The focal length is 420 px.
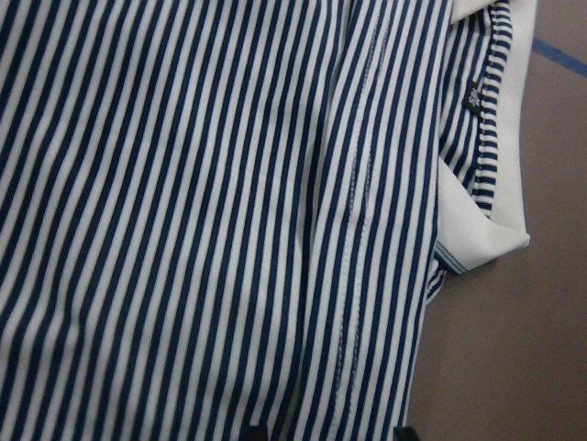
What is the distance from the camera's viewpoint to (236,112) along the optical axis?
182mm

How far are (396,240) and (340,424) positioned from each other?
0.249 ft

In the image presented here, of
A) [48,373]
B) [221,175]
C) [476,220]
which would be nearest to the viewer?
[48,373]

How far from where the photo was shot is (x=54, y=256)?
0.498ft

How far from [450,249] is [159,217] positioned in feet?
0.421

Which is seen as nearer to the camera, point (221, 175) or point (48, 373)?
point (48, 373)

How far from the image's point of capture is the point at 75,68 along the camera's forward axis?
162mm

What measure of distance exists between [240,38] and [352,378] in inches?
5.98

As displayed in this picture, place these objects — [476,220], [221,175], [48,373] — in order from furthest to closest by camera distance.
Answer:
[476,220] → [221,175] → [48,373]

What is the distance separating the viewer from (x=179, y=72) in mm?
176

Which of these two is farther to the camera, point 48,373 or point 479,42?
point 479,42

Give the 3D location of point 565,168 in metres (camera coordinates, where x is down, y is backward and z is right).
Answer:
(-0.029, -0.245, 0.157)

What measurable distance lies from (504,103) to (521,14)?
0.059 meters

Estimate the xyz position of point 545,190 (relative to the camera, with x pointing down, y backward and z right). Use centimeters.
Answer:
(-1.6, -23.7, 14.0)

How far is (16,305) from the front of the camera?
0.477 ft

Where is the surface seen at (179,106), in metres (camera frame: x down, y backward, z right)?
(-0.046, -0.174, -0.047)

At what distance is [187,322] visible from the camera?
15.8 cm

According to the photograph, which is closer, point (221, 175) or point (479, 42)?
point (221, 175)

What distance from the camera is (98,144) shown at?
0.163 m

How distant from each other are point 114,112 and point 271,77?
6.8cm

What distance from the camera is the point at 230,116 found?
0.181 m

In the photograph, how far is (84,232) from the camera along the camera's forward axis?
0.507ft

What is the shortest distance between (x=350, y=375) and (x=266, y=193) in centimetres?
8.1
